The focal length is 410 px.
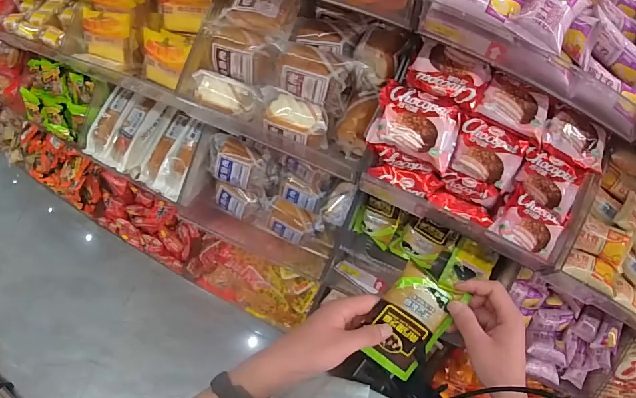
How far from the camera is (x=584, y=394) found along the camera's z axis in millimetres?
631

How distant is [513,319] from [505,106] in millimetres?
246

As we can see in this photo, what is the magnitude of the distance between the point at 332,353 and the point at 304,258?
416mm

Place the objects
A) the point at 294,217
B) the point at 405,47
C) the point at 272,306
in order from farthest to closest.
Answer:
the point at 272,306 → the point at 294,217 → the point at 405,47

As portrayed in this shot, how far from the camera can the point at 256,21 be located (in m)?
0.523

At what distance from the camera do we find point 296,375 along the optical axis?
41.4cm

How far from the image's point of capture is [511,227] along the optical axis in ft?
1.667

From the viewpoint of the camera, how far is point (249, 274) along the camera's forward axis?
878 millimetres

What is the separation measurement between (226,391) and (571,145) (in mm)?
491

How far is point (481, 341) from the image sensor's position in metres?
0.398

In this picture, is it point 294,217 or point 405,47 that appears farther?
point 294,217

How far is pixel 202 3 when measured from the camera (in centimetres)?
60.3

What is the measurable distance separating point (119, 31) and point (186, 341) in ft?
3.857

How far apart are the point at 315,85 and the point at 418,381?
0.409 meters

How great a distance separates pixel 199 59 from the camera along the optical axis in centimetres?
57.7

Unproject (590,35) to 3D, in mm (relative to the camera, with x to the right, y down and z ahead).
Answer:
(310, -183, 357)

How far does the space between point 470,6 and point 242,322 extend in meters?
1.357

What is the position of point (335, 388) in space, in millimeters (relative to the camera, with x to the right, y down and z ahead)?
(23, 217, 434)

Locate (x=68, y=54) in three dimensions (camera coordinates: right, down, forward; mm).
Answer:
(-463, -277, 629)

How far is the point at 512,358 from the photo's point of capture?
388mm

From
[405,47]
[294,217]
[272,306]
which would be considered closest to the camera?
[405,47]
